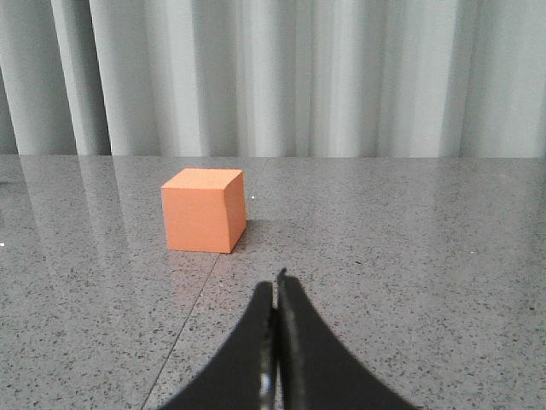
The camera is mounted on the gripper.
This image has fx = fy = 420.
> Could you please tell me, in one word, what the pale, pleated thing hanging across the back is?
Curtain
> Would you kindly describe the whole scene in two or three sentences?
An orange cube sits on a speckled grey surface, a little left of the middle of the photo. Pale, pleated curtains hang across the background. The dark fingers of a gripper reach in from the bottom edge.
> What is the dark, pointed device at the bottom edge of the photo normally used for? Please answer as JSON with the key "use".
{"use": "gripping and picking up objects"}
> Would you say the orange cube near x=203, y=211 sits under 20 centimetres away from the camera?
no
> depth of the spot at x=142, y=310
30.3 centimetres
> Range to the spot at x=430, y=243?
39.2 centimetres
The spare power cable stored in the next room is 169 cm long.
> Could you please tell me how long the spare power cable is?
It is 169 cm long.
